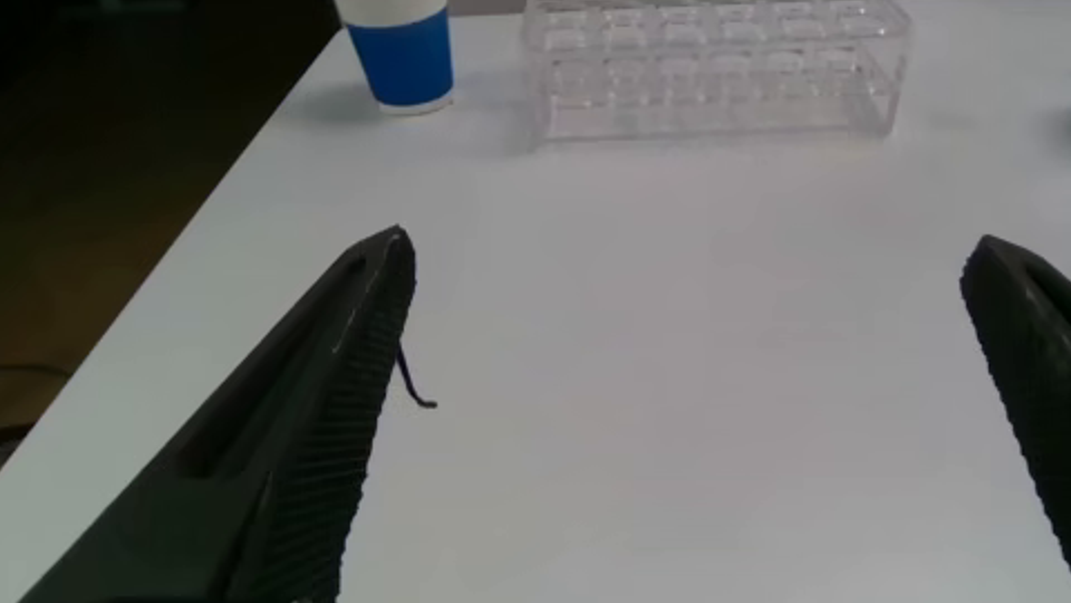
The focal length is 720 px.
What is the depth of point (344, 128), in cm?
51.1
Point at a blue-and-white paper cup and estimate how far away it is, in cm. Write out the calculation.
Position in the image: (398, 18)
Edge pixels: (350, 39), (446, 32)
Size in the image = √((446 - 350)² + (39 - 32)²) = 96 px
Real size ≈ 6.4 cm
Distance = focal length · real size / size in the image = 720 · 6.4 / 96 = 48.0 cm
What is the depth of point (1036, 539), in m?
0.259
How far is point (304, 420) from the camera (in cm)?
7.9
